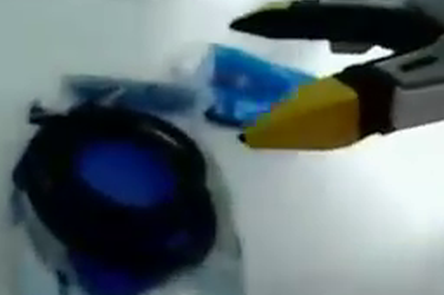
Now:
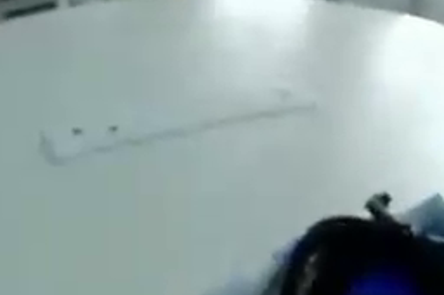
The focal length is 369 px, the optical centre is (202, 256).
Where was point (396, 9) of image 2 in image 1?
hidden
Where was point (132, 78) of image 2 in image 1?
out of view
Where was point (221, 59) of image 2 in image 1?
out of view
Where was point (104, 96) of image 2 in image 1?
out of view
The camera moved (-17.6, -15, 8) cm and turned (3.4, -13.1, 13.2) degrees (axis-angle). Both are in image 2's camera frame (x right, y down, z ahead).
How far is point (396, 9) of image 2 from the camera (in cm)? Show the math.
Same point in image 1: hidden, so can't triangulate
Depth by eye ≈ 108.7 cm
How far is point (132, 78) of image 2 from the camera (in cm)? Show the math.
Same point in image 1: out of view, so can't triangulate
Depth by eye ≈ 38.6 cm
